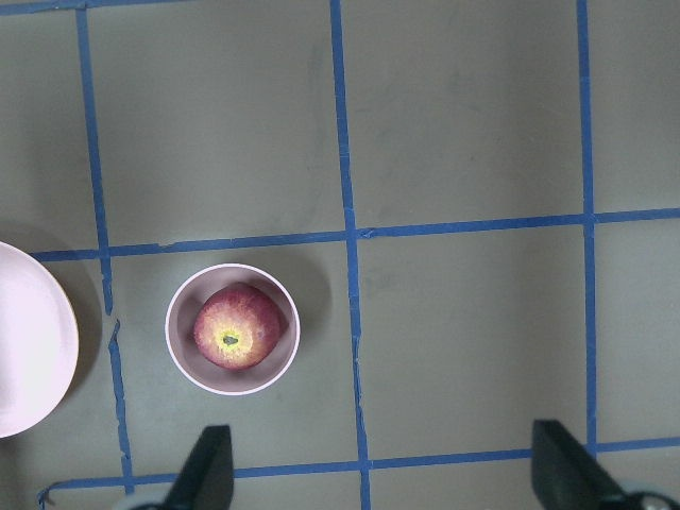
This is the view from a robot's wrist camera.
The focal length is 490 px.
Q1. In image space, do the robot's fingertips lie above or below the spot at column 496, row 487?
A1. Above.

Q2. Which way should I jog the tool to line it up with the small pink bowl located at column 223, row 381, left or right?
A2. Left.

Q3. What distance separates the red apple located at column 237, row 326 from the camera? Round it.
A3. 45 centimeters.

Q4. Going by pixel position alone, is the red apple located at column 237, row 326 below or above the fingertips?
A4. Above.

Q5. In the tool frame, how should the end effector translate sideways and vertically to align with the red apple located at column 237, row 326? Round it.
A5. 11 centimeters left; 4 centimeters down.

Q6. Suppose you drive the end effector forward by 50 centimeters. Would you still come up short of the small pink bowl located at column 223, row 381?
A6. No.

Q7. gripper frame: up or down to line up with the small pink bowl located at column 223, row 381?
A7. Down.

